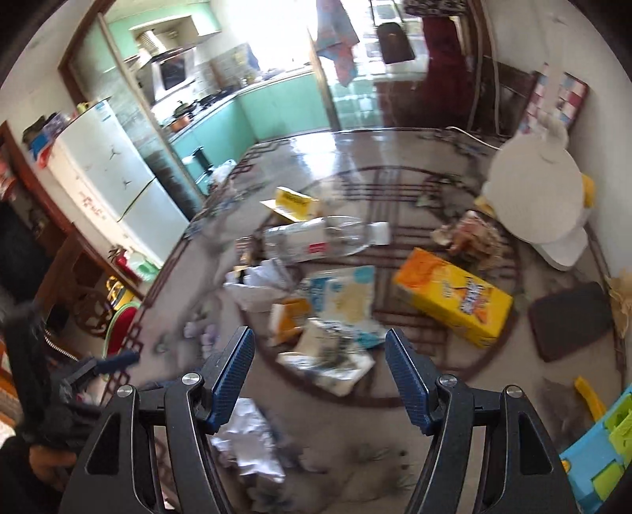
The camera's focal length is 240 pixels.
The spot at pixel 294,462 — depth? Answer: That's 19.9 cm.
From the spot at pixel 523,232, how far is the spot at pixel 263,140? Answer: They're about 310.1 cm apart.
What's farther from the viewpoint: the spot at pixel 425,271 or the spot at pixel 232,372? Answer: The spot at pixel 425,271 lies farther out.
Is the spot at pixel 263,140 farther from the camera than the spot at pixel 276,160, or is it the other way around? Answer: Probably the spot at pixel 263,140.
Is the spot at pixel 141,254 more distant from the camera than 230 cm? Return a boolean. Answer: false
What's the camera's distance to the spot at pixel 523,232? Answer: Estimated at 24.6 cm.
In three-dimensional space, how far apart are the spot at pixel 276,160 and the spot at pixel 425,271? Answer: 50.7 cm or so.
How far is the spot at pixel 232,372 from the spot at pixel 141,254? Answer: Approximately 206.2 cm.
